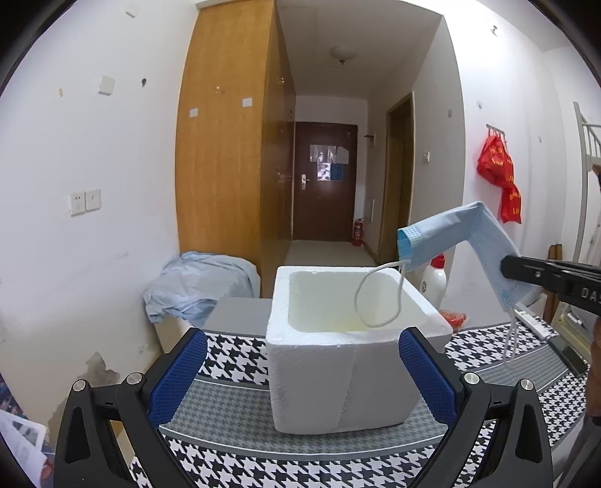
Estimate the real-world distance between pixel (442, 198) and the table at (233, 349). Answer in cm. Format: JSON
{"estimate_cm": 165.8}
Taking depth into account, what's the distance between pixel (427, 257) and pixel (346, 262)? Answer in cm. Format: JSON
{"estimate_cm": 289.6}
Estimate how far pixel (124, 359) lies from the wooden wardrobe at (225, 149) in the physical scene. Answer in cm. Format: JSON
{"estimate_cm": 130.4}
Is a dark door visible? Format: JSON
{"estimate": true}
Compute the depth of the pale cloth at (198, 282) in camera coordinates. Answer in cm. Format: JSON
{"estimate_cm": 114.4}
